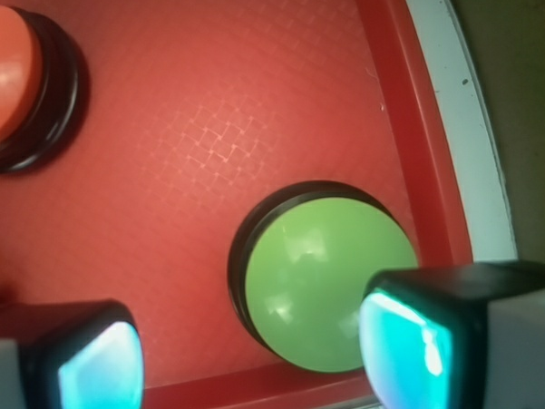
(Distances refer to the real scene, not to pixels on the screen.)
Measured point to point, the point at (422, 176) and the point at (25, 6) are 22.8 centimeters apart.
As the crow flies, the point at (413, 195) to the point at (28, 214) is 19.7 centimeters.
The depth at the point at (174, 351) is 14.6 centimeters.
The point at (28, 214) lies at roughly 14.0 centimeters from the camera.
